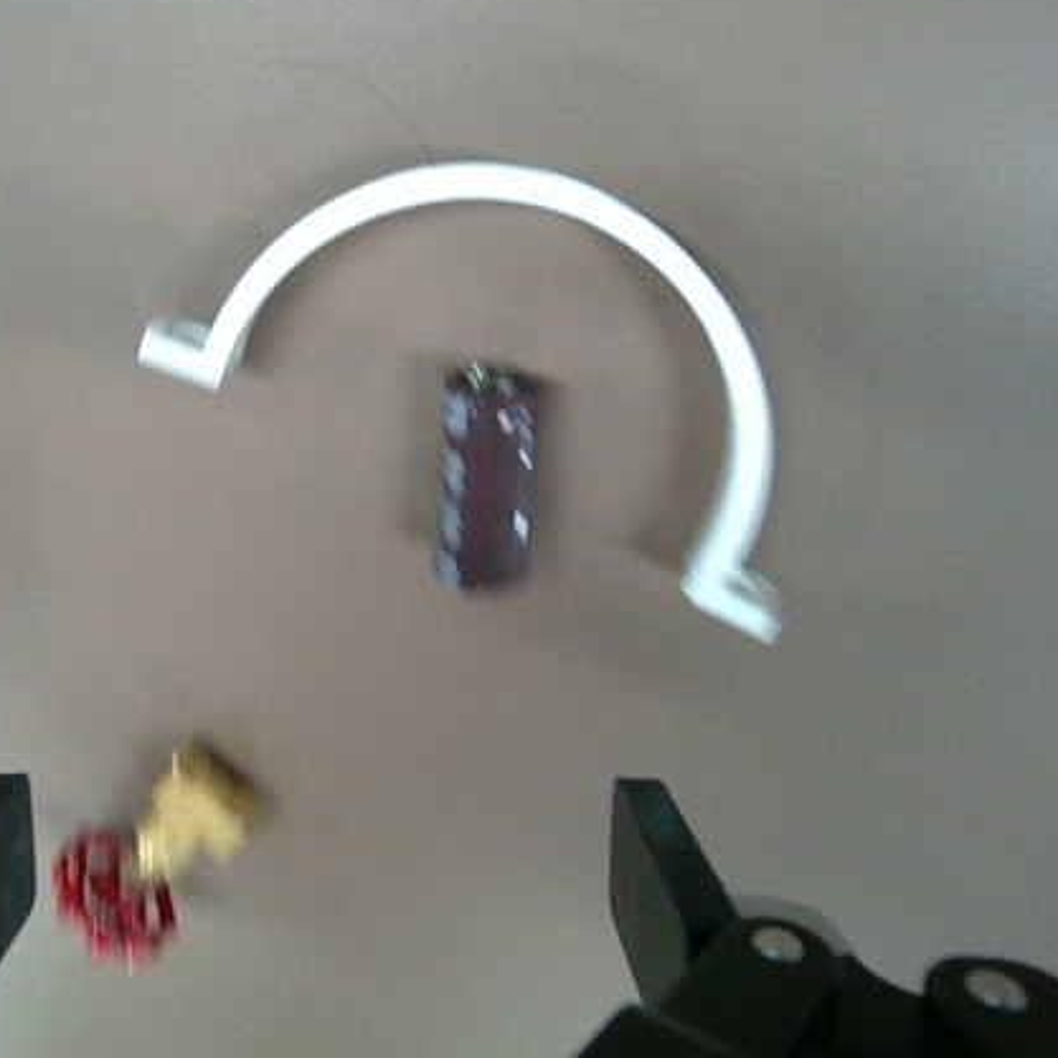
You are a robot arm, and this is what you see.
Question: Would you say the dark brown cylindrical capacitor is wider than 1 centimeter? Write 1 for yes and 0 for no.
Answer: 1

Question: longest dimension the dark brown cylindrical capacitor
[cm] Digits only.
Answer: 6.6

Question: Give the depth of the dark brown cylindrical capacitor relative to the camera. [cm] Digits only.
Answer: 27.2

